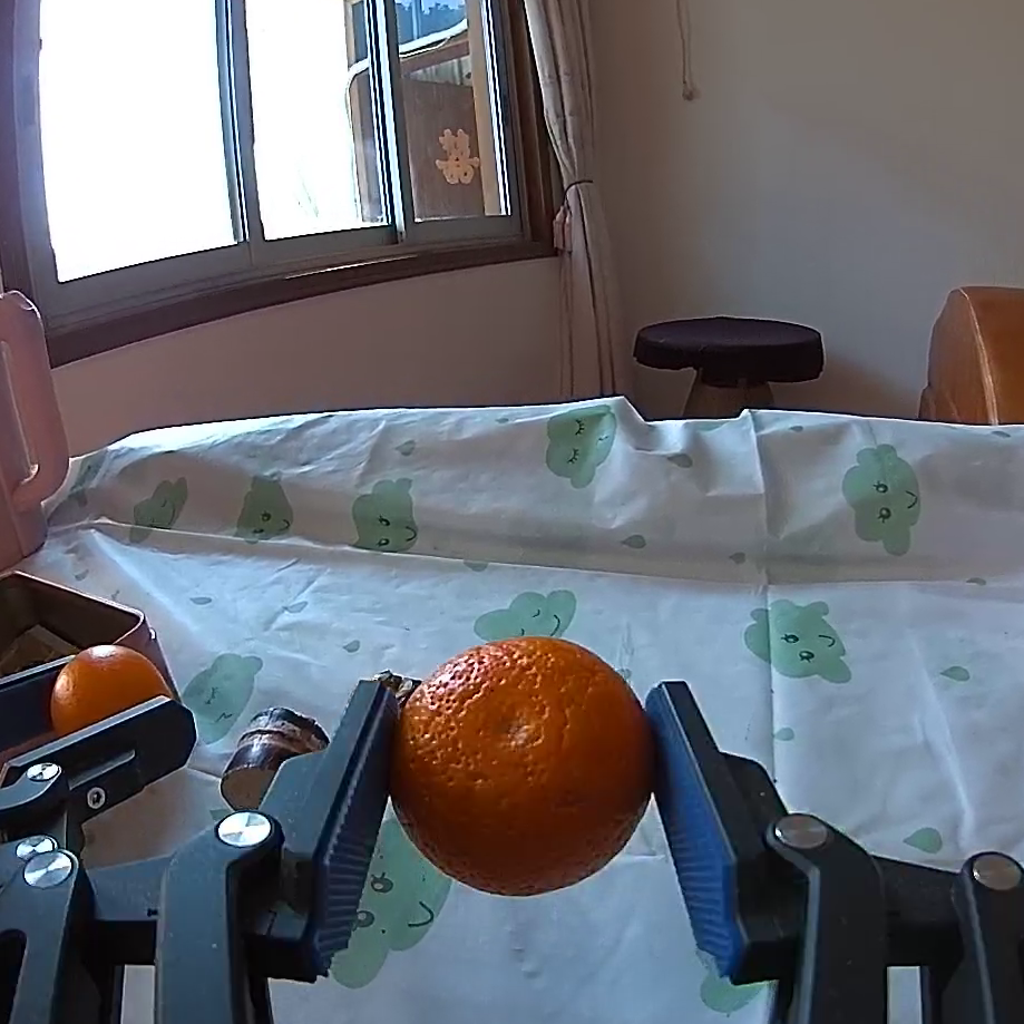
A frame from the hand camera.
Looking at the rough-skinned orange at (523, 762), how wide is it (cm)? roughly 4.2 cm
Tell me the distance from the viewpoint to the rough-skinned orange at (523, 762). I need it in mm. The camera is 98 mm from the rough-skinned orange at (523, 762).
